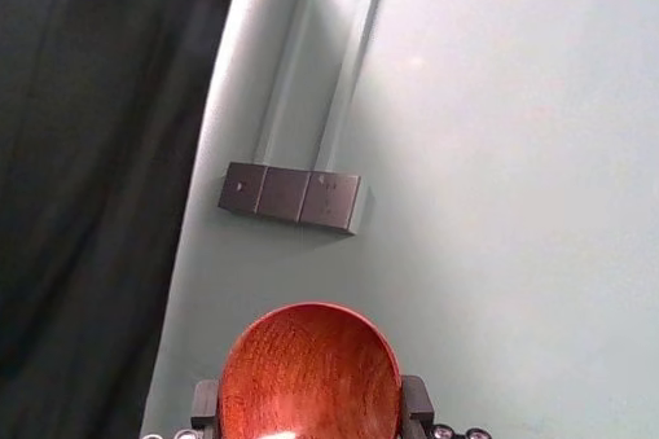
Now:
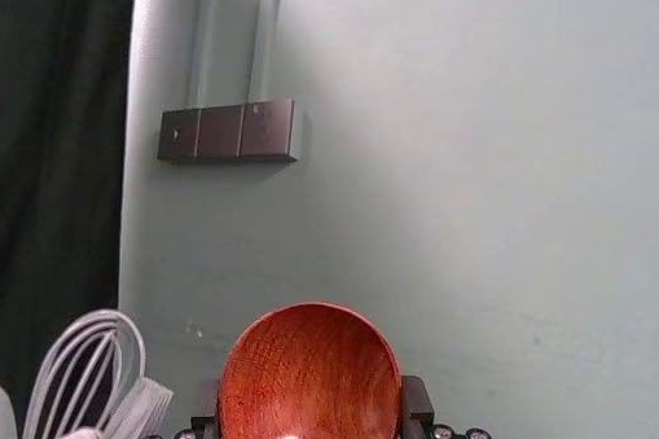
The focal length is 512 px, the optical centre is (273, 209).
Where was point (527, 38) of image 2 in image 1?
[611, 158]
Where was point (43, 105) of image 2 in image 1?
[119, 142]
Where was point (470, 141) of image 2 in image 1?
[535, 252]
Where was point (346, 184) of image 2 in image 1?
[400, 269]
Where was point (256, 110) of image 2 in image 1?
[322, 180]
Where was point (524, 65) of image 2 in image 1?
[604, 185]
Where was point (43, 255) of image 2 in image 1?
[97, 285]
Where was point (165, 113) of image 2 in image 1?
[232, 163]
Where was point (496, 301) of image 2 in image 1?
[539, 422]
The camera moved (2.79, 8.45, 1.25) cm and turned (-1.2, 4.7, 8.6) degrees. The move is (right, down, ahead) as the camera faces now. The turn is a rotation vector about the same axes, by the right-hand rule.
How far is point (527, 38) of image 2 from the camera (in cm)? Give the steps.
Same point in image 1: (611, 158)
Lens distortion: small
With the camera's turn undone = (611, 158) rotated by (1.2, -4.7, -8.6) degrees = (543, 105)
Shift in y = 105 - 38 = 67 px
Pixels from centre = 105 - 209 = -104 px
Depth = (focal length × move down - pixels from centre × move ahead) / shift = (512 × 8.45 - (-104) × 1.25) / 67 = (4326.4 - (-130)) / 67 = 4456.4 / 67 = 66.5 cm
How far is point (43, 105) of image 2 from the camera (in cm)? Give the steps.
Same point in image 1: (119, 142)
Lens distortion: small
With the camera's turn undone = (119, 142) rotated by (1.2, -4.7, -8.6) degrees = (62, 157)
Shift in y = 157 - 105 = 52 px
Pixels from centre = 157 - 209 = -52 px
Depth = (focal length × move down - pixels from centre × move ahead) / shift = (512 × 8.45 - (-52) × 1.25) / 52 = (4326.4 - (-65)) / 52 = 4391.4 / 52 = 84.4 cm
